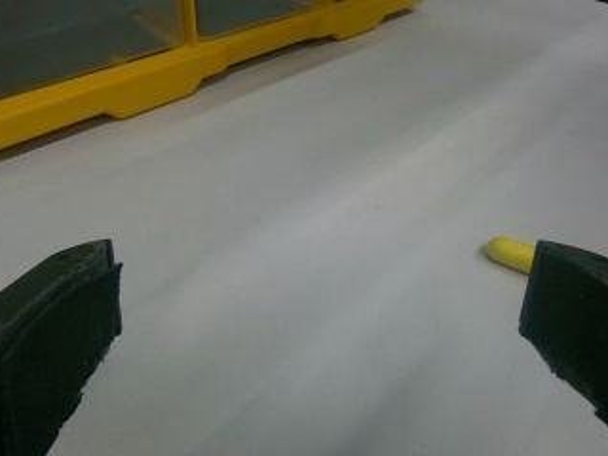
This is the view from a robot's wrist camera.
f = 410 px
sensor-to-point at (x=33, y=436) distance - 6 centimeters.
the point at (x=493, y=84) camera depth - 31 centimeters.
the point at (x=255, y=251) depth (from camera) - 18 centimeters.
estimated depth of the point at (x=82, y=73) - 21 centimeters.
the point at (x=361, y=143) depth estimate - 24 centimeters.
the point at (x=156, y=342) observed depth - 14 centimeters.
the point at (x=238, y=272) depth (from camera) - 17 centimeters.
